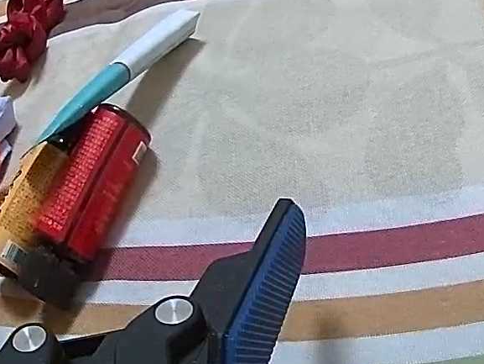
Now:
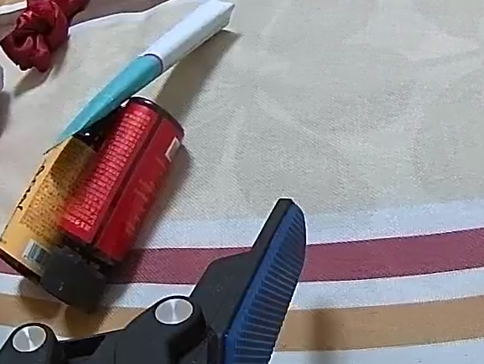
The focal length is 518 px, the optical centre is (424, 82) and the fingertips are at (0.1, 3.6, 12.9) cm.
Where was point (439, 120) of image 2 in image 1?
[391, 119]
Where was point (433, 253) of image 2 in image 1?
[381, 248]
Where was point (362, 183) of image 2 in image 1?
[317, 181]
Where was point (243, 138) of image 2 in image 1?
[207, 141]
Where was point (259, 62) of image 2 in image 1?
[224, 68]
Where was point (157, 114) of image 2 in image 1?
[124, 120]
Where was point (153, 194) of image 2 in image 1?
[122, 195]
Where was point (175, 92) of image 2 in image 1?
[144, 99]
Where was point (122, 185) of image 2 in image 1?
[92, 187]
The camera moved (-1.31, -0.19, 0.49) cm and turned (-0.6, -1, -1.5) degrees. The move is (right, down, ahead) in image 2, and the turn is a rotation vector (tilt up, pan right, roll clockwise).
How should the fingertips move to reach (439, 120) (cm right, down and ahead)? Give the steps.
Match in image 1: (391, 119)
Lens distortion: small
With the camera's turn undone = (391, 119) rotated by (0.6, 1, 1.5) degrees = (399, 113)
Parallax in x = 399 − 439 = -40 px
Pixels from centre = 399 − 424 = -25 px
Depth = (focal length × move right − pixels from centre × move ahead) / parallax = (518 × (-1.31) − (-25) × 0.49) / (-40) = (-678.58 − (-12.25)) / (-40) = -666.33 / (-40) = 16.7 cm
Right of the camera = (x − centre x) × depth / focal length = (439 − 424) × 16.7 / 518 = 0.5 cm
Down from the camera = (y − centre y) × depth / focal length = (120 − 82) × 16.7 / 518 = 1.2 cm
Offset = (right, down, depth) − fingertips = (0.5, 1.2, 16.7) − (0.1, 3.6, 12.9) = (0.4, -2.4, 3.8) cm
Between the fingers? no
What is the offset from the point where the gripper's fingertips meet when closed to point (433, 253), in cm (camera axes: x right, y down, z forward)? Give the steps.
Match in image 1: (381, 248)
Lens distortion: small
With the camera's turn undone = (381, 248) rotated by (0.6, 1, 1.5) degrees = (386, 241)
Parallax in x = 386 − 433 = -47 px
Pixels from centre = 386 − 424 = -38 px
Depth = (focal length × move right − pixels from centre × move ahead) / parallax = (518 × (-1.31) − (-38) × 0.49) / (-47) = (-678.58 − (-18.62)) / (-47) = -659.96 / (-47) = 14.0 cm
Right of the camera ≈ 0.3 cm
Down from the camera ≈ 4.8 cm
Offset = (right, down, depth) − fingertips = (0.3, 4.8, 14.0) − (0.1, 3.6, 12.9) = (0.2, 1.2, 1.1) cm
Between the fingers? maybe
